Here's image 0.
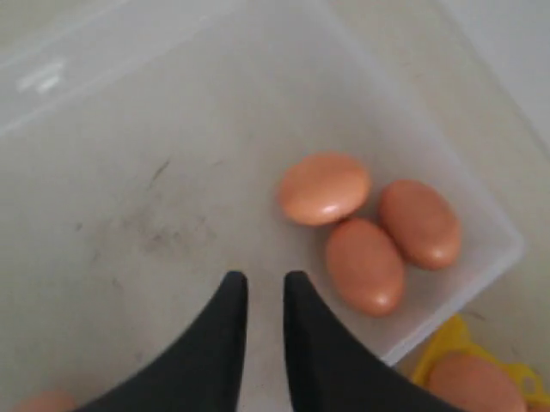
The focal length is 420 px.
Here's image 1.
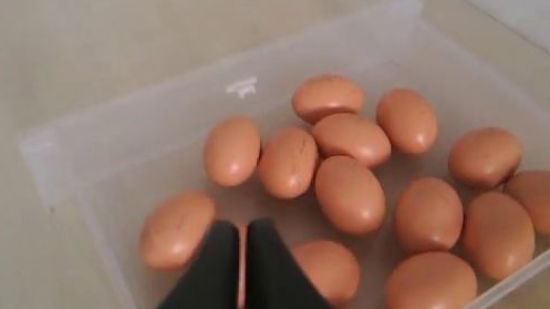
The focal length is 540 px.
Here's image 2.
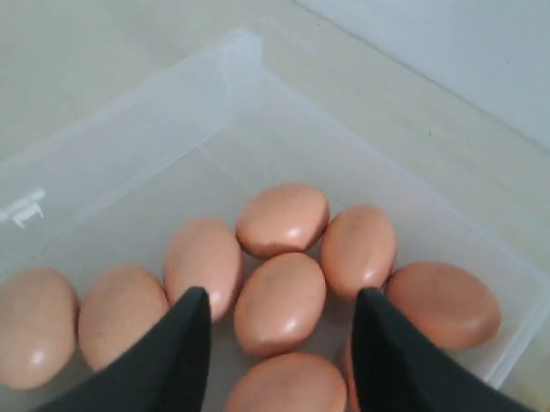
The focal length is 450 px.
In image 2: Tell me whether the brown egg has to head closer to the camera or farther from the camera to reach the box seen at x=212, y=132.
farther

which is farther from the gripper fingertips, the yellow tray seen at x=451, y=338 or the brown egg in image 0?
the yellow tray

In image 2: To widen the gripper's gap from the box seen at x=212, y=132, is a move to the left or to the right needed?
right

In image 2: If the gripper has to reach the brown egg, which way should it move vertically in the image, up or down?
down

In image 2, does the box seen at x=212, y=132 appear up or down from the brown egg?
up

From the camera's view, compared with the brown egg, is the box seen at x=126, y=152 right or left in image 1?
left

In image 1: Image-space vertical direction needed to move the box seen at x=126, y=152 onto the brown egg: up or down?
down

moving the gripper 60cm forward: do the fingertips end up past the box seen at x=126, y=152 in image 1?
yes

